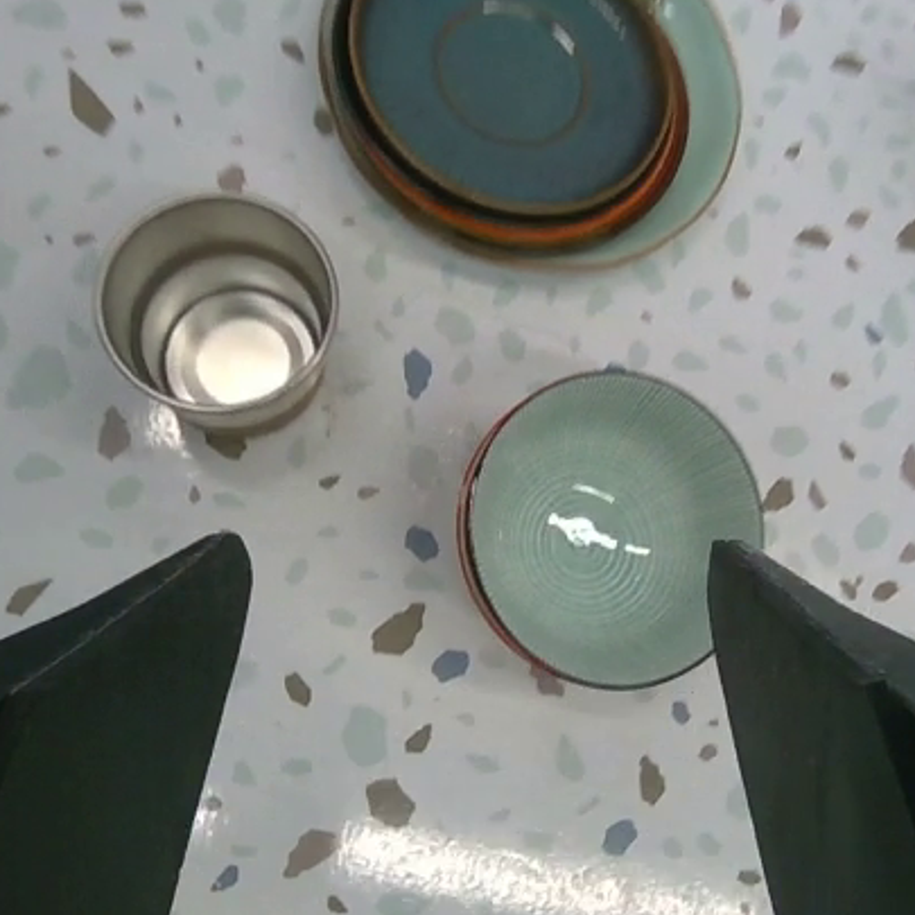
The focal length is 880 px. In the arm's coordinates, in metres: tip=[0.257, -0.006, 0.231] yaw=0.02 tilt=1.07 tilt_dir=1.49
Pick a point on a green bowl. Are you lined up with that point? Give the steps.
Green bowl: at (608, 489)
Where the gripper would land if it went straight down: (393, 586)
Error right in the image ≈ 0.083 m
Error up in the image ≈ 0.039 m
Image right, in the arm's axes = (cos(yaw), sin(yaw)) = (cos(0.02), sin(0.02)) = (1.000, 0.020)
Image up, in the arm's axes = (-sin(yaw), cos(yaw)) = (-0.020, 1.000)
Move = error right · image right + error up · image up = 0.083 · (1.000, 0.020) + 0.039 · (-0.020, 1.000) = (0.082, 0.041) m
New position = tip + move = (0.257, -0.006) + (0.082, 0.041) = (0.339, 0.035) m
Length of the move = √(0.082² + 0.041²) = 0.092 m
Lined up (within 0.02 m)? 0.092 ≥ 0.02, so no
